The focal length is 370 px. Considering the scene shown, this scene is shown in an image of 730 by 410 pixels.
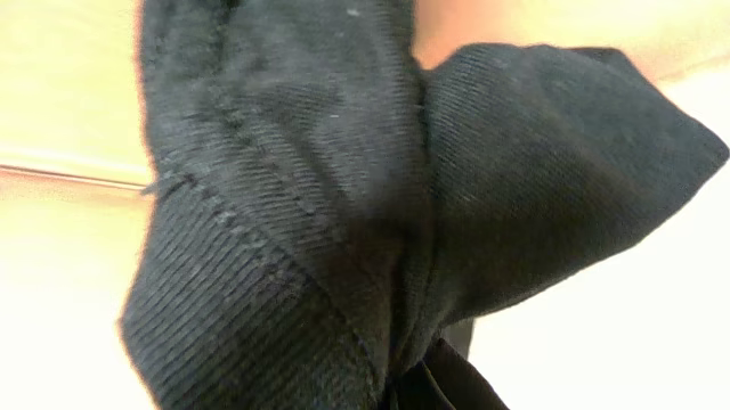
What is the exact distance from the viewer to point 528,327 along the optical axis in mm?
327

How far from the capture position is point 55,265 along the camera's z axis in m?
0.32

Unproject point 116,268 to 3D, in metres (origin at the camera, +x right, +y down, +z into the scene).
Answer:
(-0.242, 0.061, 0.357)

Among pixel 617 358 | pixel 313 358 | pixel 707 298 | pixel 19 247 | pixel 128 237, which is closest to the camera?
pixel 313 358

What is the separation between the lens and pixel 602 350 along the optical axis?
286 millimetres

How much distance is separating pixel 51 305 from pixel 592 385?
0.45m

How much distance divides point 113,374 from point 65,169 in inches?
7.37

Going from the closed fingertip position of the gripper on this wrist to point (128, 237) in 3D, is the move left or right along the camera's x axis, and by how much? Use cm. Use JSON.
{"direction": "left", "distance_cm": 24.0}

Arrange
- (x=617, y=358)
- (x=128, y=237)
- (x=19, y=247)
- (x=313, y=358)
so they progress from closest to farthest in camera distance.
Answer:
(x=313, y=358) < (x=617, y=358) < (x=19, y=247) < (x=128, y=237)

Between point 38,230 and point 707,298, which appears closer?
point 707,298

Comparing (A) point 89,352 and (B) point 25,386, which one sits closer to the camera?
(B) point 25,386

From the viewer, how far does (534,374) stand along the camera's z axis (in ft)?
1.02

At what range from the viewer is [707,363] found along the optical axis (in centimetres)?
24.9

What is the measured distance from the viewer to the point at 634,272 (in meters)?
0.28

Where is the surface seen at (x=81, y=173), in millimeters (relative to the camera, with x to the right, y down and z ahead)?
(-229, -26, 296)

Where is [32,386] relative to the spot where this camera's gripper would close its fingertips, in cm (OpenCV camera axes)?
(-26.3, 10.9, 19.5)

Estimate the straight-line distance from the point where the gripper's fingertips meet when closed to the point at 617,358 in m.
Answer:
0.28

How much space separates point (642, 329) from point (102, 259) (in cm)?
46.6

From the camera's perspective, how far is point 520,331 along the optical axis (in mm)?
330

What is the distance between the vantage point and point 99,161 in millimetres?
278

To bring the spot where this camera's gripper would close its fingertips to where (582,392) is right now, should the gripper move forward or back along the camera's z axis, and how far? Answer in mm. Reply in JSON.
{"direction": "forward", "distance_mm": 191}

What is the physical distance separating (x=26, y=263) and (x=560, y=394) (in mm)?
449

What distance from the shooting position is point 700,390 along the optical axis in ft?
0.81

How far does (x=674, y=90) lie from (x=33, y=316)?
1.799 ft

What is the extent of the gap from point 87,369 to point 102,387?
21 mm

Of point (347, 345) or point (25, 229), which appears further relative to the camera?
point (25, 229)

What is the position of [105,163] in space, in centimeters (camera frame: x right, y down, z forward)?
(-20.2, -3.3, 28.5)
